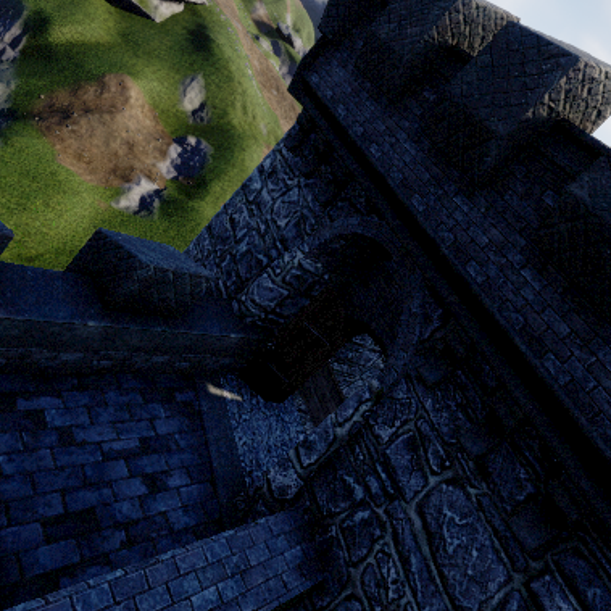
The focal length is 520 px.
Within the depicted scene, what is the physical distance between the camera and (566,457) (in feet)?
16.3

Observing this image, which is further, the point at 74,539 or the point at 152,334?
the point at 152,334

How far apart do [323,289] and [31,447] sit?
4.94 metres

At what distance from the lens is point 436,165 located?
277 inches

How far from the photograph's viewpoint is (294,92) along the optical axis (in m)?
10.4

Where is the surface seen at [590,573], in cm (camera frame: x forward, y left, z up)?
(493, -266, -245)

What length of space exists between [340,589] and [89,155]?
3229 cm

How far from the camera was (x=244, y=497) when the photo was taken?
815 centimetres

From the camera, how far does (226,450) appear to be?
28.8 ft

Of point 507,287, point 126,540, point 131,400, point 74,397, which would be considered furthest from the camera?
point 131,400

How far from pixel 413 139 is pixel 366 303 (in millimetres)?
3163

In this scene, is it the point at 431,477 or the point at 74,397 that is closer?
the point at 431,477

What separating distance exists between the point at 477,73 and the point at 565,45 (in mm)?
1071

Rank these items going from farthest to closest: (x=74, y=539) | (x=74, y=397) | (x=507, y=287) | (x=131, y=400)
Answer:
(x=131, y=400) > (x=74, y=397) > (x=74, y=539) > (x=507, y=287)

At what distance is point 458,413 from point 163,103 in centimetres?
3928

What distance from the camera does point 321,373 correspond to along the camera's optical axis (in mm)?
12779

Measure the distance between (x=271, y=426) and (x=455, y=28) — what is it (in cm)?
759

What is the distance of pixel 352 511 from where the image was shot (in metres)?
6.97

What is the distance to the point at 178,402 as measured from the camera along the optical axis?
8866 millimetres

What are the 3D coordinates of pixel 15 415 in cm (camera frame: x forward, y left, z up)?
(678, 355, -130)

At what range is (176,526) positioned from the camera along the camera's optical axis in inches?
287

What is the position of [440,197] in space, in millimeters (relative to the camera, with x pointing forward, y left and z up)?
(6814, -1857, 1492)

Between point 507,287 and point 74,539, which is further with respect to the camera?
point 74,539
